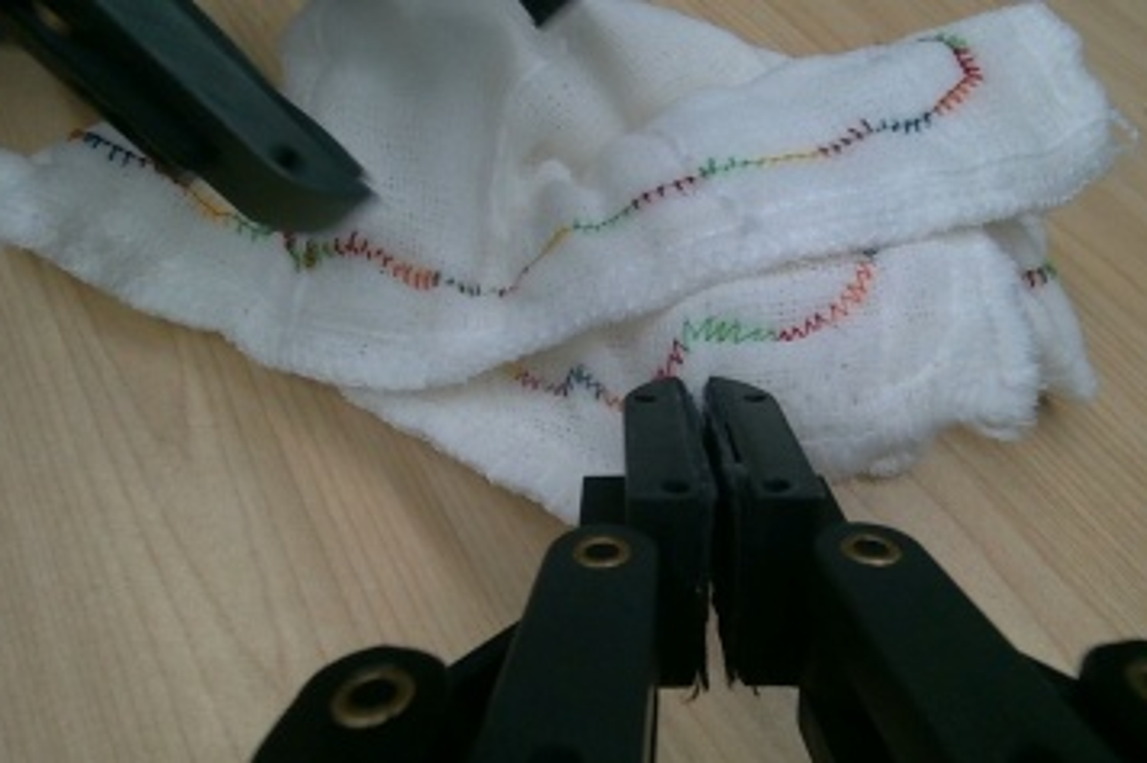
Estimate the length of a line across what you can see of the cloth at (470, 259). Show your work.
Actual size ≈ 20.5 cm
Edge pixels: (49, 259), (1045, 259)
Apparent size = 1045 − 49 = 996 px
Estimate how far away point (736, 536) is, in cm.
7.4
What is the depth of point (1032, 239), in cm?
13.2
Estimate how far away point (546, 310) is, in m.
0.119
